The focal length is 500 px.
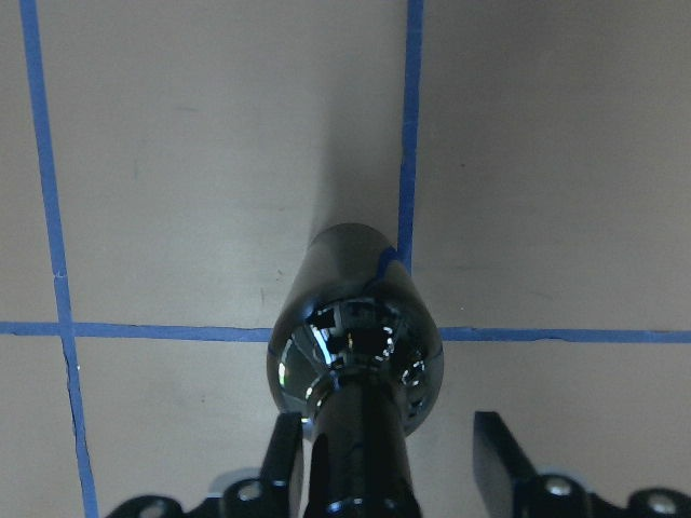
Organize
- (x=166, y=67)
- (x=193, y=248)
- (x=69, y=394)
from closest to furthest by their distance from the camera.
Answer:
1. (x=166, y=67)
2. (x=193, y=248)
3. (x=69, y=394)

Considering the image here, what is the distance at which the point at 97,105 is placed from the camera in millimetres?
320

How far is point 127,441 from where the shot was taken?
1.248 feet

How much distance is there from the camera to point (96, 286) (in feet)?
1.148

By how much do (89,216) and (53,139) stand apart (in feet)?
0.175

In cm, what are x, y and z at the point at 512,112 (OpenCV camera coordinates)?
(10.5, -9.4, 32.3)

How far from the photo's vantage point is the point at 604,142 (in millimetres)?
327

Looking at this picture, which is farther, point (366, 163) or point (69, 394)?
point (69, 394)

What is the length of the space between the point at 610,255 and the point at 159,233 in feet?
1.021

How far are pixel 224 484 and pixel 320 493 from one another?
310 millimetres

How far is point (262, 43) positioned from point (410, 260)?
170mm

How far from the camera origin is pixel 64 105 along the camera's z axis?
32.0 cm

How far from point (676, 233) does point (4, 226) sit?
1.509ft

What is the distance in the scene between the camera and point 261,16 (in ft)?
1.009

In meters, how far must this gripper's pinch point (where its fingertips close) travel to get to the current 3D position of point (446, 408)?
0.229

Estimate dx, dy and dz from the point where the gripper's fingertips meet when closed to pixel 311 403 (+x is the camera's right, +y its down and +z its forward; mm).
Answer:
(-25, -9, 11)

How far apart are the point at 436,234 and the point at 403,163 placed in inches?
2.12

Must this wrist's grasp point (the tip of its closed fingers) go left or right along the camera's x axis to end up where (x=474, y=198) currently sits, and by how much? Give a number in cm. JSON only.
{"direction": "right", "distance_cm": 7.2}

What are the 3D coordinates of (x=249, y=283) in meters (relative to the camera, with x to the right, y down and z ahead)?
(-0.070, 0.018, 0.350)

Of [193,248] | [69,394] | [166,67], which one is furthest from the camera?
[69,394]

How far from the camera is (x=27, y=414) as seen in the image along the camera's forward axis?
37.4 cm

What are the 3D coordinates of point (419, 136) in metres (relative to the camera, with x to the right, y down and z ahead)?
(0.045, -0.079, 0.326)

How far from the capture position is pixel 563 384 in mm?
370

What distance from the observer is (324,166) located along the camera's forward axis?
1.084 ft

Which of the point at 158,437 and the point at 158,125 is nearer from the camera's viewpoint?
the point at 158,125

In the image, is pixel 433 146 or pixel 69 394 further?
pixel 69 394

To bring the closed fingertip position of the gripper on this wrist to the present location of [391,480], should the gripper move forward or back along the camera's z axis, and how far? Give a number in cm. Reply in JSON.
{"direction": "back", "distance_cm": 4.3}
